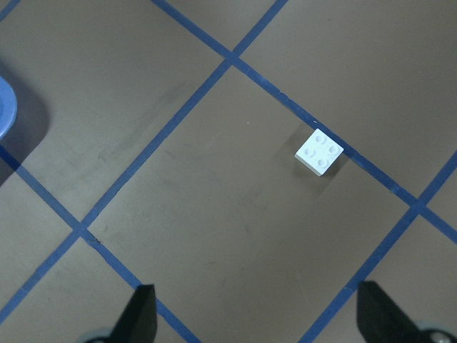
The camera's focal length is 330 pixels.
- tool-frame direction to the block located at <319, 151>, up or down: up
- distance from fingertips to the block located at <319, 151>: 18.5cm
